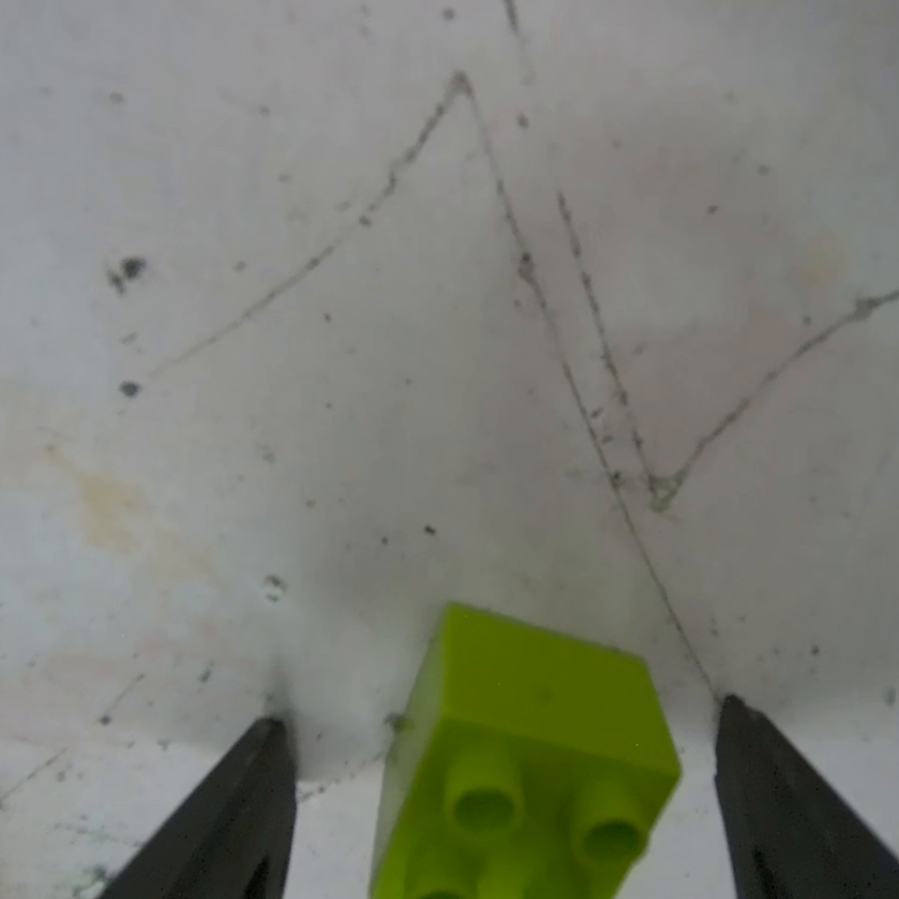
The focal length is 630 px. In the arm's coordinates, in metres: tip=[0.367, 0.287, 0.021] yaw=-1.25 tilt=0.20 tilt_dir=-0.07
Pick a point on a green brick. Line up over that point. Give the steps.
Green brick: pixel (524, 776)
Going straight down, the gripper lands at: (504, 758)
Gap right in the image: about 0.001 m
Gap up in the image: about 0.013 m (as if seen from straight overhead; perspective puts the point's pixel below the landing spot)
Image right, in the arm's axes = (cos(yaw), sin(yaw)) = (cos(-1.25), sin(-1.25)) = (0.315, -0.949)
Image up, in the arm's axes = (-sin(yaw), cos(yaw)) = (0.949, 0.315)
Move = gap right * image right + gap up * image up = 0.001 * (0.315, -0.949) + 0.013 * (0.949, 0.315) = (0.013, 0.003) m
Target = tip + move = (0.367, 0.287) + (0.013, 0.003) = (0.380, 0.290) m
Length of the move = sqrt(0.013^2 + 0.003^2) = 0.013 m
Lined up already (within 0.02 m)? 0.013 < 0.02, so yes
